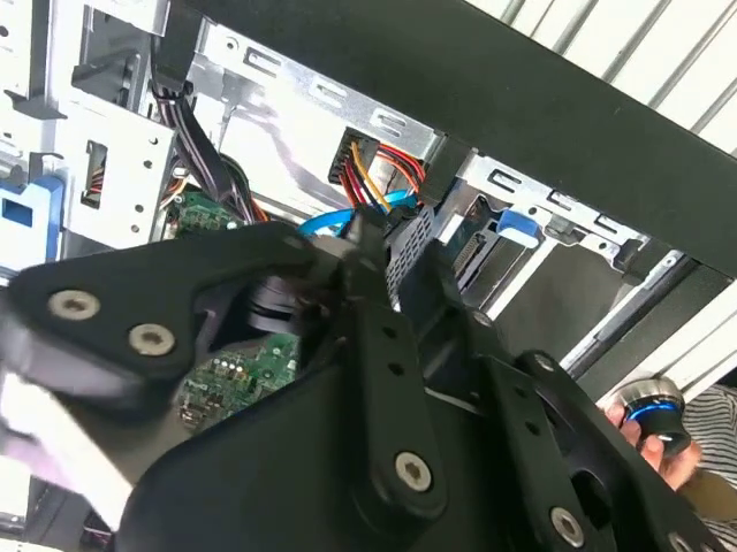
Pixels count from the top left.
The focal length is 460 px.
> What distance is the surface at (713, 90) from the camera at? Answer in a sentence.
Along the camera's viewing axis, the surface at (713, 90) is 30.8 cm out.
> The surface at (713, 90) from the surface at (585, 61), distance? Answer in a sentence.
As the crow flies, the surface at (713, 90) to the surface at (585, 61) is 9.3 cm.
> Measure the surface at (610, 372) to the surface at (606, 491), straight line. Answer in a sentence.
The segment joining the surface at (610, 372) and the surface at (606, 491) has a length of 13.4 cm.
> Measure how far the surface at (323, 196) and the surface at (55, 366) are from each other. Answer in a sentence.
A straight line from the surface at (323, 196) to the surface at (55, 366) would be 29.8 cm long.
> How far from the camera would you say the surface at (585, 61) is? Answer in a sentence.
From the lens, the surface at (585, 61) is about 29.9 cm away.
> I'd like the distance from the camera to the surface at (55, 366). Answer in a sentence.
Relative to the camera, the surface at (55, 366) sits at a depth of 6.2 cm.
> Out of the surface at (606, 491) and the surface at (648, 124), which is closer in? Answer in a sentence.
When the surface at (606, 491) and the surface at (648, 124) are compared by distance to the camera, the closer is the surface at (606, 491).
